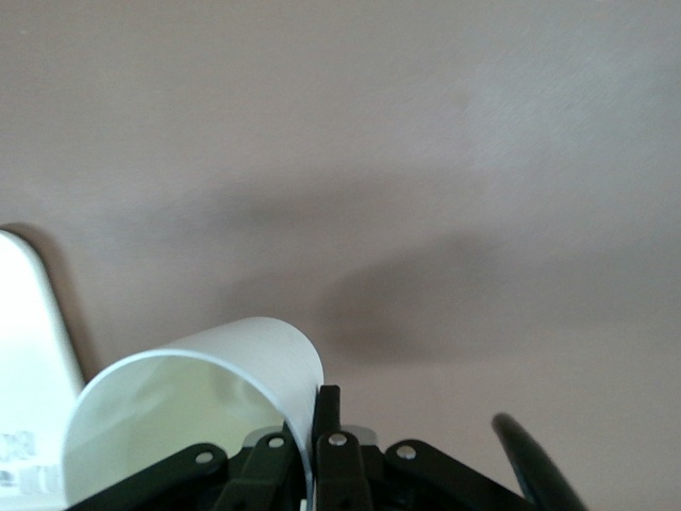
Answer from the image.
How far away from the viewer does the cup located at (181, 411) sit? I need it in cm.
The distance between the lens and the cup located at (181, 411) is 17.6 centimetres.
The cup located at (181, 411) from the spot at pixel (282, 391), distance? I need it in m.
The straight-line distance between the cup located at (181, 411) and the spot at pixel (282, 391) is 0.075 metres.
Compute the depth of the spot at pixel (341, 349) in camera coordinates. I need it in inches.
The depth of the spot at pixel (341, 349) is 10.1 inches.
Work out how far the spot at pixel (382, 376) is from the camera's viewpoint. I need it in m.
The spot at pixel (382, 376) has a depth from the camera of 0.256 metres.
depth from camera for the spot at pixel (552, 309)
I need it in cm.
The distance from the camera to the spot at pixel (552, 309) is 23.3 centimetres.
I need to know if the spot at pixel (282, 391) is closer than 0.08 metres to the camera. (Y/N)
N
